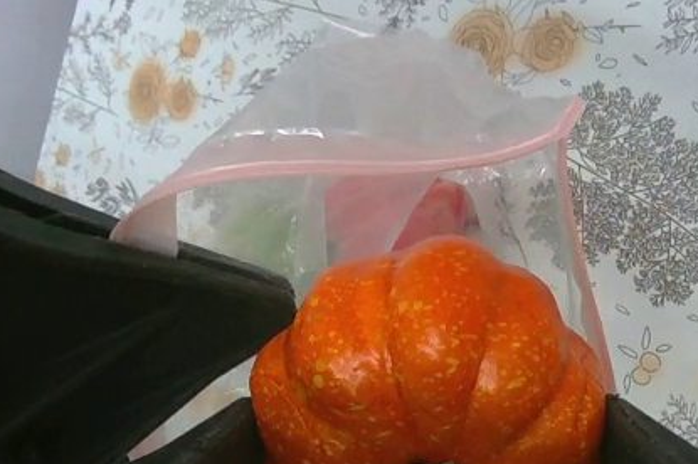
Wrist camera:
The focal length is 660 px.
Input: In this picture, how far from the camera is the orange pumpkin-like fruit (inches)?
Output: around 4.6 inches
